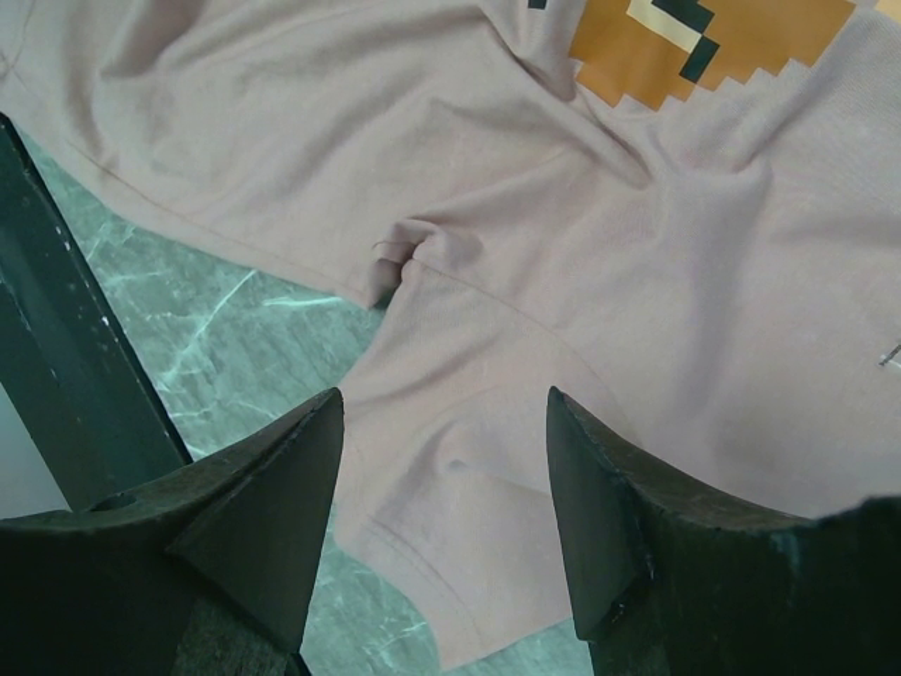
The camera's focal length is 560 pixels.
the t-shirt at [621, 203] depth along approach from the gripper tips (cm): 9.9
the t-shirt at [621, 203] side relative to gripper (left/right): right
